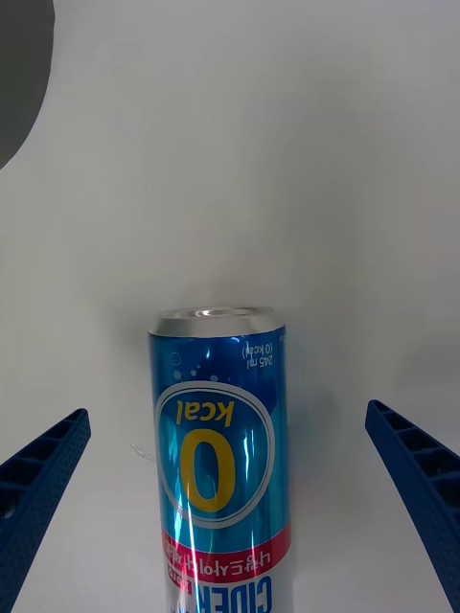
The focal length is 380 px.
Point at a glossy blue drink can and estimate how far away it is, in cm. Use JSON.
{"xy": [219, 397], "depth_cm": 12.3}
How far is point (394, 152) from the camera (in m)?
0.139
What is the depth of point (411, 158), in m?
0.137
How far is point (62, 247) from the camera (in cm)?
20.4
